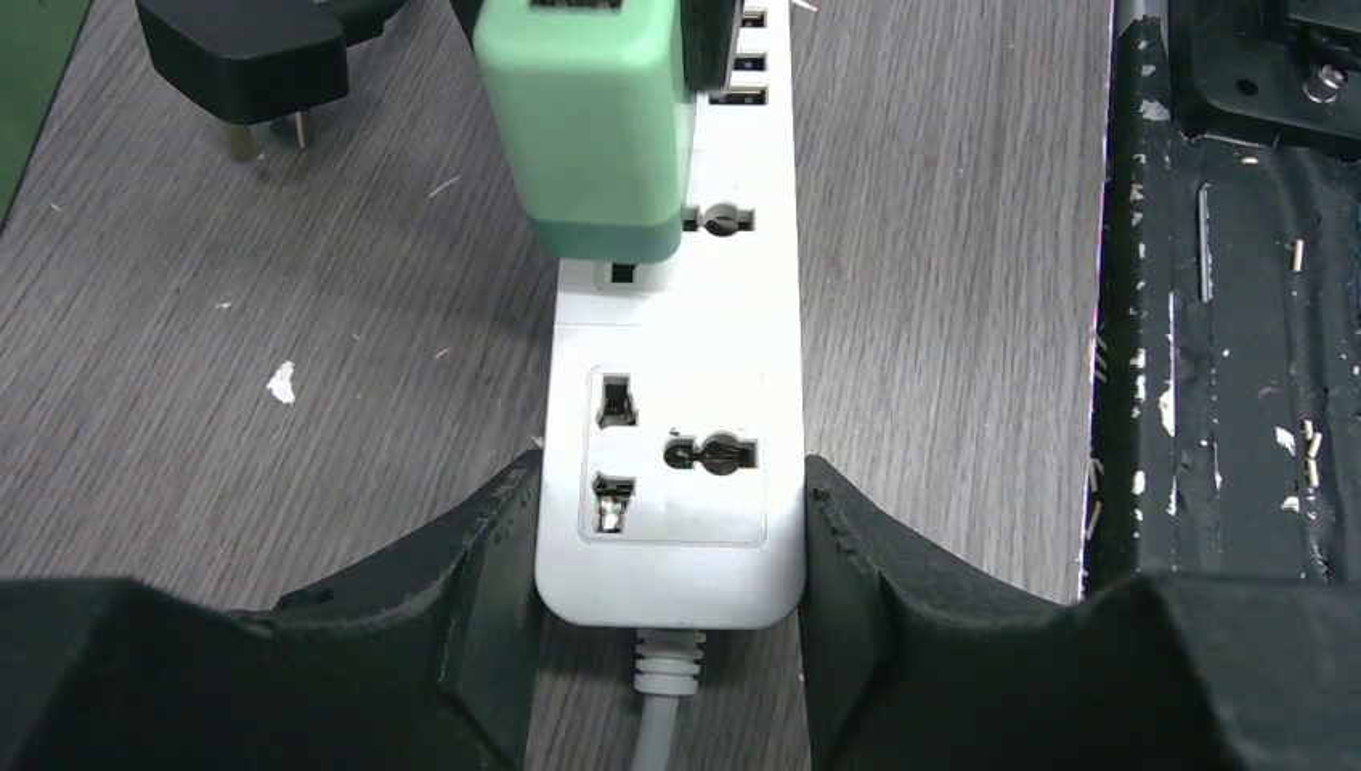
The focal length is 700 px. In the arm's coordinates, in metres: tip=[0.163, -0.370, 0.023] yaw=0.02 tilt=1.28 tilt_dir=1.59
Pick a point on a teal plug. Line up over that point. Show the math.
Teal plug: at (583, 60)
Spot straight below the gripper: (668, 473)
Error right in the image ≈ -0.011 m
Error up in the image ≈ 0.028 m
Image right, in the arm's axes = (cos(yaw), sin(yaw)) = (cos(0.02), sin(0.02)) = (1.000, 0.020)
Image up, in the arm's axes = (-sin(yaw), cos(yaw)) = (-0.020, 1.000)
Move = error right · image right + error up · image up = -0.011 · (1.000, 0.020) + 0.028 · (-0.020, 1.000) = (-0.012, 0.028) m
New position = tip + move = (0.163, -0.370) + (-0.012, 0.028) = (0.151, -0.342) m
Distance to move = √((-0.012)² + 0.028²) = 0.030 m
Lined up before the move (within 0.02 m)? 0.030 ≥ 0.02, so no
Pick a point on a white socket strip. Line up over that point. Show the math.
White socket strip: at (668, 526)
Spot straight below the gripper: (668, 473)
Error right in the image ≈ 0.001 m
Error up in the image ≈ -0.016 m
Image right, in the arm's axes = (cos(yaw), sin(yaw)) = (cos(0.02), sin(0.02)) = (1.000, 0.020)
Image up, in the arm's axes = (-sin(yaw), cos(yaw)) = (-0.020, 1.000)
Move = error right · image right + error up · image up = 0.001 · (1.000, 0.020) + (-0.016) · (-0.020, 1.000) = (0.001, -0.016) m
New position = tip + move = (0.163, -0.370) + (0.001, -0.016) = (0.164, -0.386) m
Distance to move = √(0.001² + (-0.016)²) = 0.016 m
Lined up before the move (within 0.02 m)? 0.016 < 0.02, so yes
